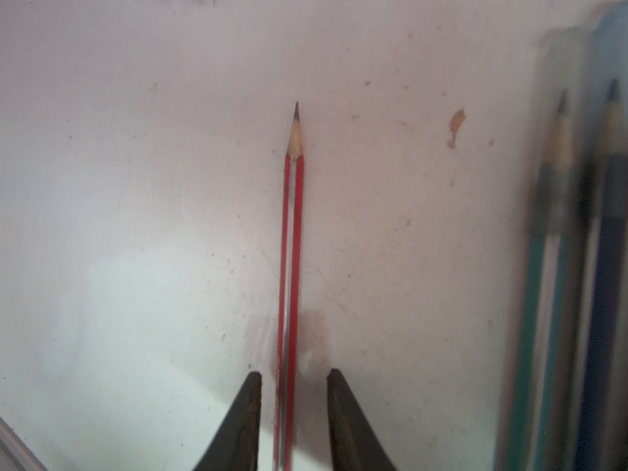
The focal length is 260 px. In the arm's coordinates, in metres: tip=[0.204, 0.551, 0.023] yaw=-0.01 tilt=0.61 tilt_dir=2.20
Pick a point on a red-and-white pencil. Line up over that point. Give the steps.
Red-and-white pencil: at (294, 156)
Spot straight below the gripper: (304, 376)
Offset right in the image ~ -0.003 m
Offset up in the image ~ 0.079 m
Image right, in the arm's axes = (cos(yaw), sin(yaw)) = (cos(-0.01), sin(-0.01)) = (1.000, -0.010)
Image up, in the arm's axes = (-sin(yaw), cos(yaw)) = (0.010, 1.000)
Move = offset right * image right + offset up * image up = -0.003 * (1.000, -0.010) + 0.079 * (0.010, 1.000) = (-0.002, 0.079) m
Goal = tip + move = (0.204, 0.551) + (-0.002, 0.079) = (0.202, 0.630) m
Distance to move = sqrt((-0.002)**2 + 0.079**2) = 0.079 m
Lined up before moving (within 0.02 m)? 0.079 >= 0.02, so no
